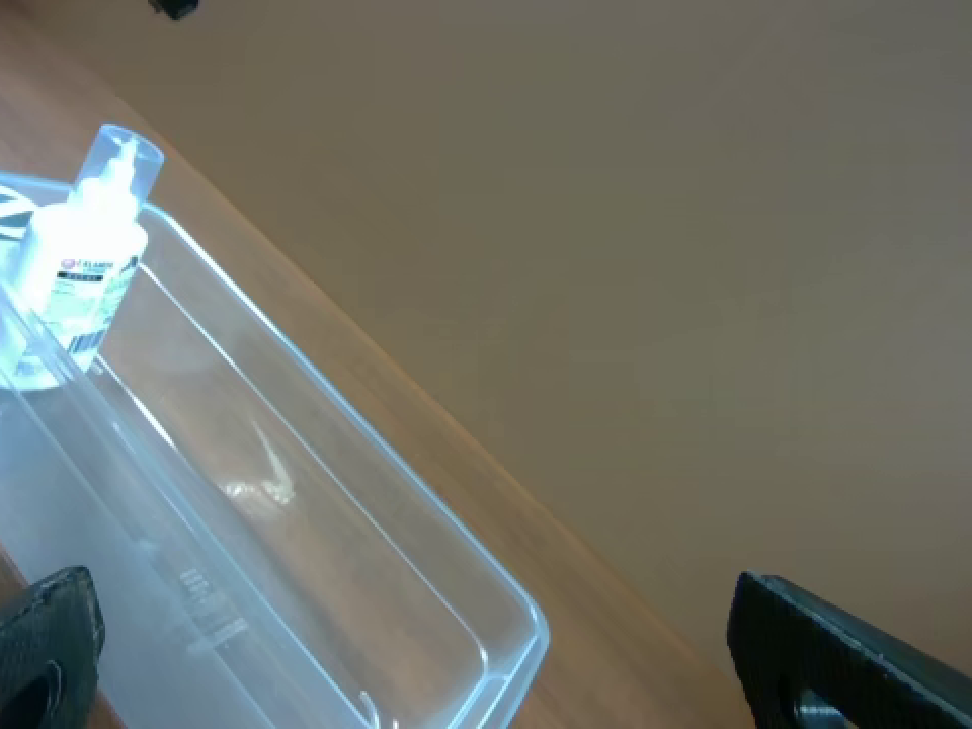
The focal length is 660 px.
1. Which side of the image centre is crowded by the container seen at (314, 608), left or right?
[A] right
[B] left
B
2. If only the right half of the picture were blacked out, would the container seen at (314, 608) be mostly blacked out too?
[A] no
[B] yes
A
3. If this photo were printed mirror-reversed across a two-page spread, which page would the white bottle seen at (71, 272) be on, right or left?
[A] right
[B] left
A
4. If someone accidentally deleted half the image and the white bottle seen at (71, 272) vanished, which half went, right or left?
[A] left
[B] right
A
